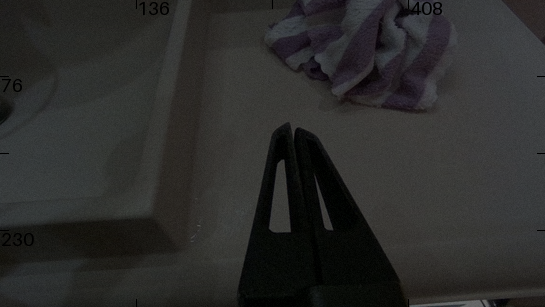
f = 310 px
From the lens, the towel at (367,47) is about 23.7 cm away.
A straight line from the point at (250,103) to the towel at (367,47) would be 11.3 cm long.
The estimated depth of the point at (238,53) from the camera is 32.8 cm.
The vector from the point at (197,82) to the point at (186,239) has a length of 14.9 cm.
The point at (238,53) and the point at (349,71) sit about 13.3 cm from each other.
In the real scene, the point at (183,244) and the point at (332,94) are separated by 18.1 cm, point to point.
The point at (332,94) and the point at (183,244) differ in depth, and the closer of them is the point at (183,244).
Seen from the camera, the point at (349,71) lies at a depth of 24.9 cm.
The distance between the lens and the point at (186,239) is 22.0 cm.
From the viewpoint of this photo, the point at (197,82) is 29.3 cm away.
